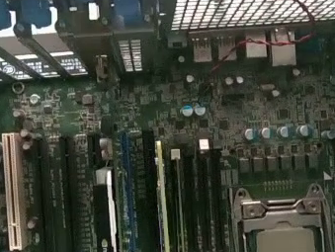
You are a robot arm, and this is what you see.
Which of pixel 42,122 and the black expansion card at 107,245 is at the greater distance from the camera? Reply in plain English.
Pixel 42,122 is more distant.
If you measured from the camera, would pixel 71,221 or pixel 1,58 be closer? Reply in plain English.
It looks like pixel 1,58 is nearer.
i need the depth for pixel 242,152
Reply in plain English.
It's roughly 0.300 m from the lens.
